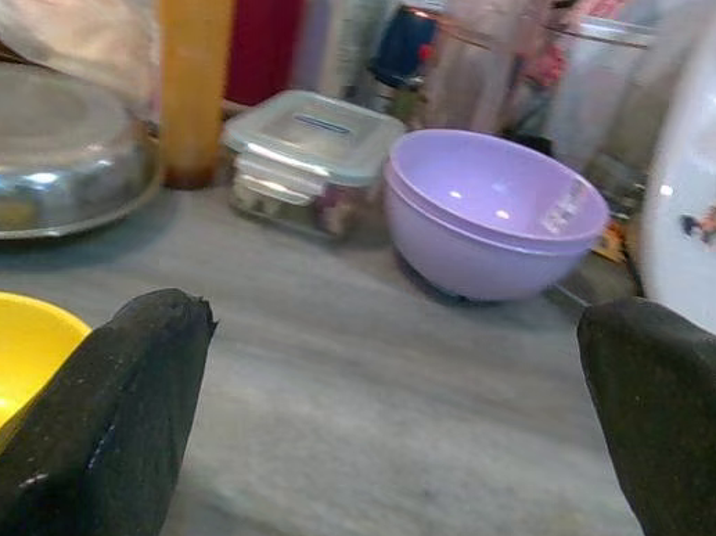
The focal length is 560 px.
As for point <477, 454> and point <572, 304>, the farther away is point <572, 304>.
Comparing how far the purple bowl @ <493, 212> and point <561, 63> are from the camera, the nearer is the purple bowl @ <493, 212>.
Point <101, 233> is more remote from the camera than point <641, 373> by 0.271 meters.
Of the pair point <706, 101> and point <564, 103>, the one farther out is point <564, 103>.
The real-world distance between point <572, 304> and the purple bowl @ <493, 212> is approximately 0.089 meters.
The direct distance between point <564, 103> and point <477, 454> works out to 0.376 meters.
